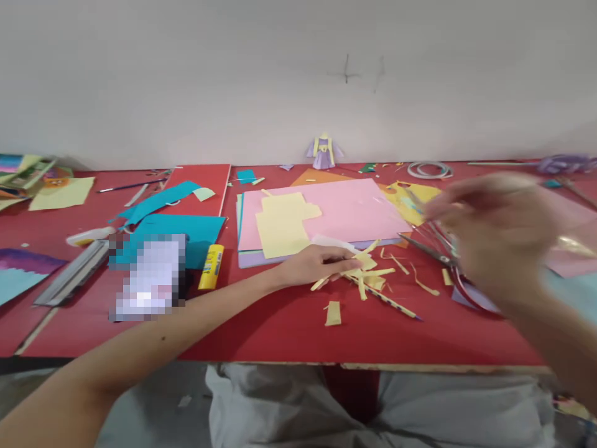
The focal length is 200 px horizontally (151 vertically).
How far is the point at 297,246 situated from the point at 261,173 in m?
0.304

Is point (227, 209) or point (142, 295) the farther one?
point (227, 209)

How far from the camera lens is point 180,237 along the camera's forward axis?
0.339 meters

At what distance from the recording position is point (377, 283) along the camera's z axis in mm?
299

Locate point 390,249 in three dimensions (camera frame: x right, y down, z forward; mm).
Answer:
(160, 59, 348)

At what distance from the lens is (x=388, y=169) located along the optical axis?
0.527 m

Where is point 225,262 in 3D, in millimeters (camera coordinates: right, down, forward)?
(-130, 91, 344)

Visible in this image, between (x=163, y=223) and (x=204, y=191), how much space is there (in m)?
0.131

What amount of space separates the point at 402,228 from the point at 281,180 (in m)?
0.312

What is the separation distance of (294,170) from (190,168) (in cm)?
29.4

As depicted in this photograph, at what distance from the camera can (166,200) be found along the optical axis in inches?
17.12

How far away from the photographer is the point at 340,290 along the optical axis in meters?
0.304

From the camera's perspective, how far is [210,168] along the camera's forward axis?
537 mm

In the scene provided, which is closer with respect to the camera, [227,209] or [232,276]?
[232,276]

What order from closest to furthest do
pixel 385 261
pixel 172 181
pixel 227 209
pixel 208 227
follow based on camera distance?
pixel 385 261 → pixel 208 227 → pixel 227 209 → pixel 172 181

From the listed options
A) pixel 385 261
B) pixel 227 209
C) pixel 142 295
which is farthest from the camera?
pixel 227 209

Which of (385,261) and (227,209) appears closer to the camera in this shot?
(385,261)

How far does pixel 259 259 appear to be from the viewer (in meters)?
0.341

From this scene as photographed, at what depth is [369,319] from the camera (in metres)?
0.275

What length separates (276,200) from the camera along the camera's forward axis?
1.441ft

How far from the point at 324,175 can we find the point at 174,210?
1.228 feet

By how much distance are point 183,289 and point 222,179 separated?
1.172 feet

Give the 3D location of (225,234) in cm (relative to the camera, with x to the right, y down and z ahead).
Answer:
(-14.5, 2.8, 38.5)
